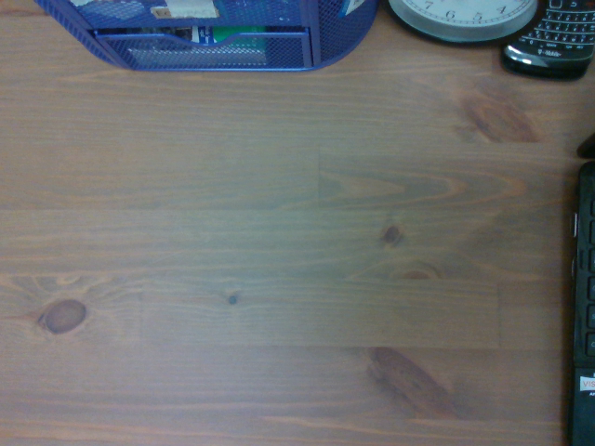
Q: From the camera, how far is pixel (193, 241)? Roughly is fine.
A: ~0.33 m.
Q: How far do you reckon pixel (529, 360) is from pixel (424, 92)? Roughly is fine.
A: ~0.16 m.
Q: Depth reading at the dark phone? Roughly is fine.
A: ~0.32 m.
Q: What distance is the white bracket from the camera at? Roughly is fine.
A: No white bracket in view.
